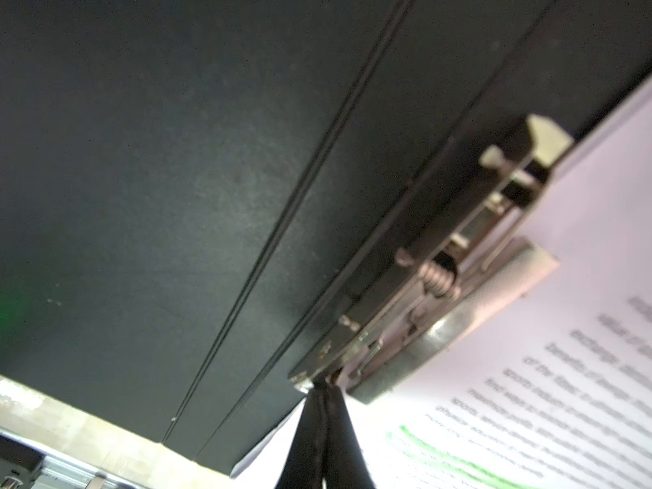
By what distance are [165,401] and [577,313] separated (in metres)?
0.15

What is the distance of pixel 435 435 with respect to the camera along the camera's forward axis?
0.10m

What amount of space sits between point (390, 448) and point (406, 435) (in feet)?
0.04

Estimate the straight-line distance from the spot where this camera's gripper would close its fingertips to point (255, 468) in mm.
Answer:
79

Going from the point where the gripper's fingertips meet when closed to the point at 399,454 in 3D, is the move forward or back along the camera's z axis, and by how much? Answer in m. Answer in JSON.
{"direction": "forward", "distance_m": 0.018}

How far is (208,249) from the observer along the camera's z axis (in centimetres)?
7.6

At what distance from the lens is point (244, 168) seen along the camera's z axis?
62mm

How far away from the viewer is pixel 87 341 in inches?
4.25

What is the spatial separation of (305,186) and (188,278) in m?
0.05

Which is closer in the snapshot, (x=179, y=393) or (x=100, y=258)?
(x=100, y=258)

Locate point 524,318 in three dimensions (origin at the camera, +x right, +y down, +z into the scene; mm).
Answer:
(50, 17, 70)

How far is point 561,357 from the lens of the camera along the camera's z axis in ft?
0.24

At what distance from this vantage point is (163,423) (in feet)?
0.45

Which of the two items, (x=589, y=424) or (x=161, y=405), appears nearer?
(x=589, y=424)

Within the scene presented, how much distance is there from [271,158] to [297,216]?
0.01 metres

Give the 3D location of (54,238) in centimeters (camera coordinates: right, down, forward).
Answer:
(-8.2, -0.2, 8.2)

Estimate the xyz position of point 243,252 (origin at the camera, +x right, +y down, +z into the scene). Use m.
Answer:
(-0.023, 0.002, 0.075)

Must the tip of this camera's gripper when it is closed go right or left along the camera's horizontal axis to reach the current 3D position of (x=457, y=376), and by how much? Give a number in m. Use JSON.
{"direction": "right", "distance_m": 0.042}

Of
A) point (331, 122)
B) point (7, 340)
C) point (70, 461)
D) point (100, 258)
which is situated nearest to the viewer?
point (331, 122)

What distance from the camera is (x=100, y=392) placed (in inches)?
5.05

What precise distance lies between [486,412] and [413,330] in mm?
45

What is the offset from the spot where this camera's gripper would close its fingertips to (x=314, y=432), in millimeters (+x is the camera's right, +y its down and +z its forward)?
(-1, -5, -23)

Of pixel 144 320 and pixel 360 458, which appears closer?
pixel 360 458

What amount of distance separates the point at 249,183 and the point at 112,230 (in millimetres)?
46

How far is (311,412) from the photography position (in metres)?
0.08

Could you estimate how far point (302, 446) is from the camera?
6.7cm

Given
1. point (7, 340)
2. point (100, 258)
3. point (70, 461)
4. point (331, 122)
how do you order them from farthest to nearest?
point (70, 461)
point (7, 340)
point (100, 258)
point (331, 122)
